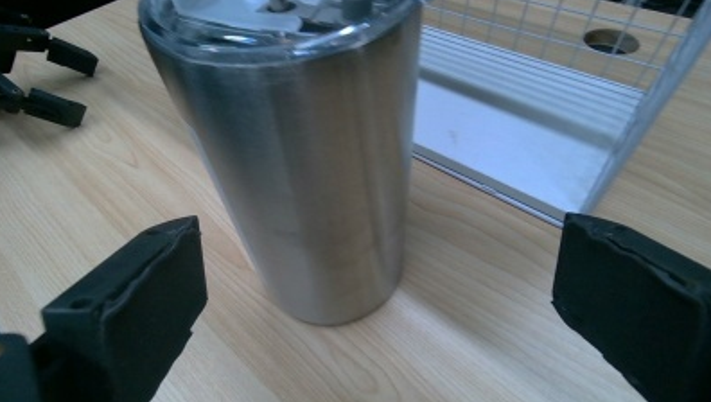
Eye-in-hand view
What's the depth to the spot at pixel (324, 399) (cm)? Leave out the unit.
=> 19.6
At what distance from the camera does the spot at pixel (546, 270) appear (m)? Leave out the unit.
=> 0.236
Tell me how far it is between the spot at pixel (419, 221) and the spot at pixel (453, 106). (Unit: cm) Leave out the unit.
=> 11.4
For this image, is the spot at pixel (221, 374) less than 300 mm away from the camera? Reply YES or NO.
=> YES
